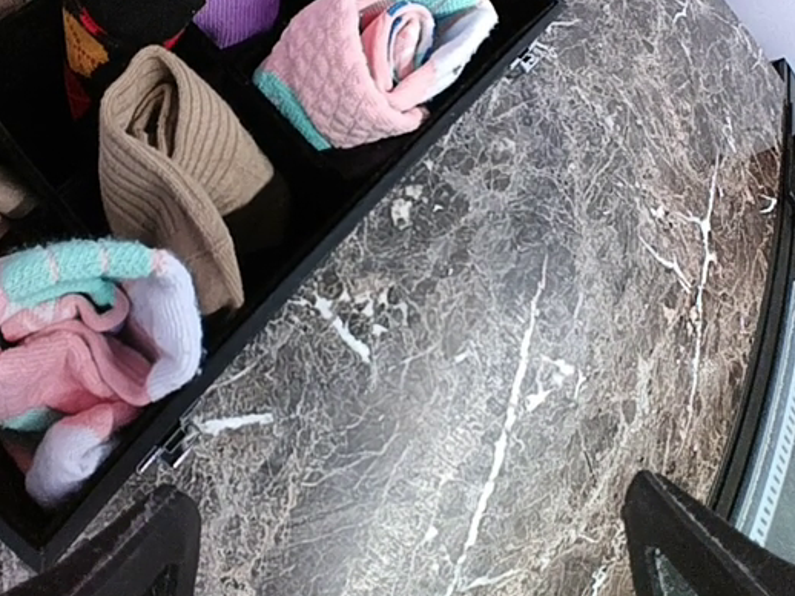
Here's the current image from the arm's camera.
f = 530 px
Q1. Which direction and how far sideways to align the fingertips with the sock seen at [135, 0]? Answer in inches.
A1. left: 3.5 in

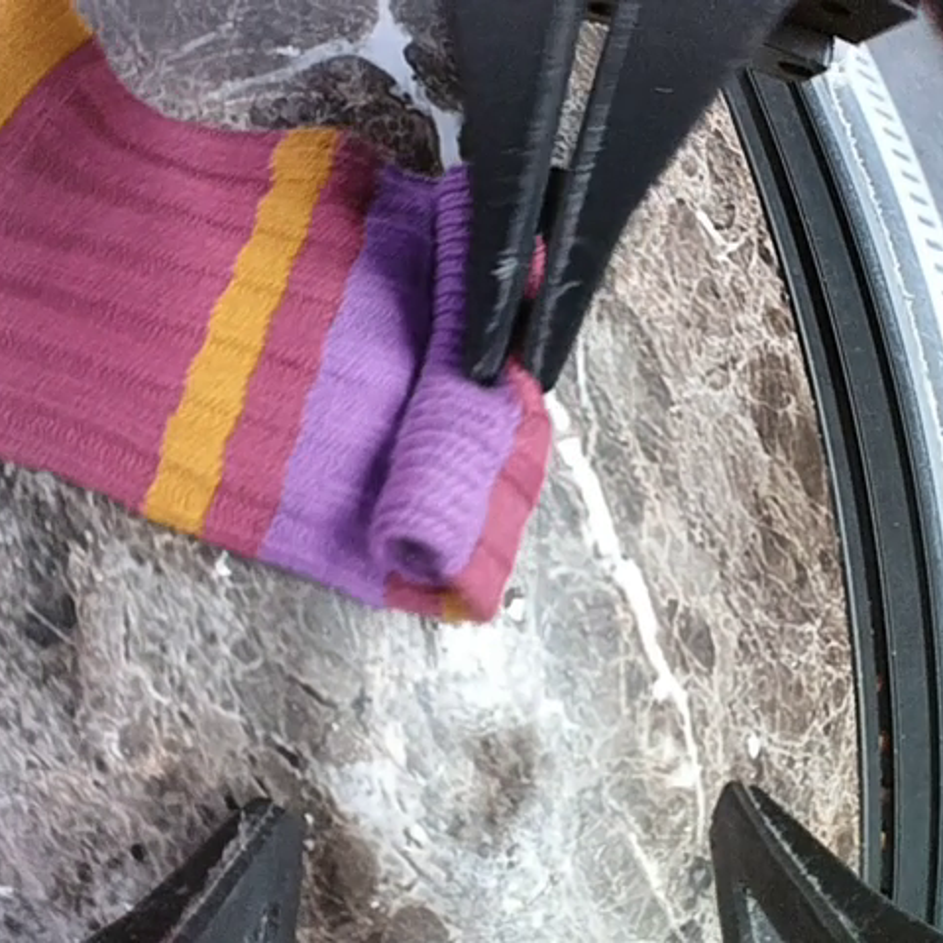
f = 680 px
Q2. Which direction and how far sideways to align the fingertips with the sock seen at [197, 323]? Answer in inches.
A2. left: 2.0 in

